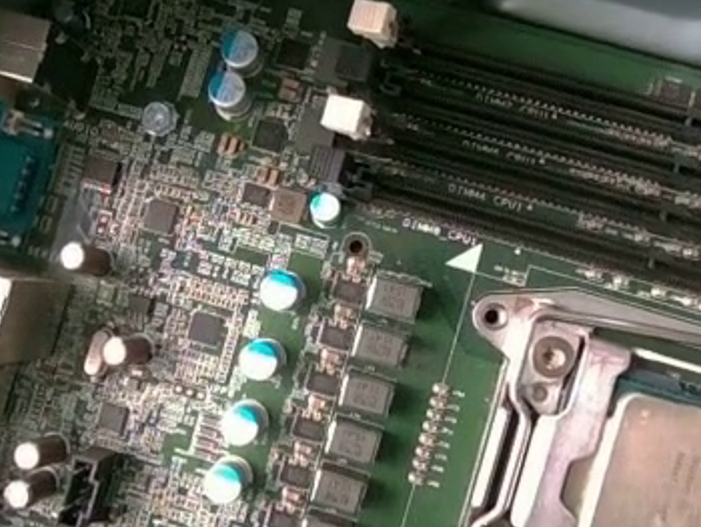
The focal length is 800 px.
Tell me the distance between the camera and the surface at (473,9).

Maybe 17 cm.

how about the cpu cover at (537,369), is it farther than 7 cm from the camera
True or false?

true

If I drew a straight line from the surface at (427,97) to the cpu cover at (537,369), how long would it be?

My estimate is 6 cm.

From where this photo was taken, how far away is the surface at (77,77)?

Maybe 17 cm.

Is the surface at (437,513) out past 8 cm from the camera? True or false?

true

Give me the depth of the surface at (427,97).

About 17 cm from the camera.

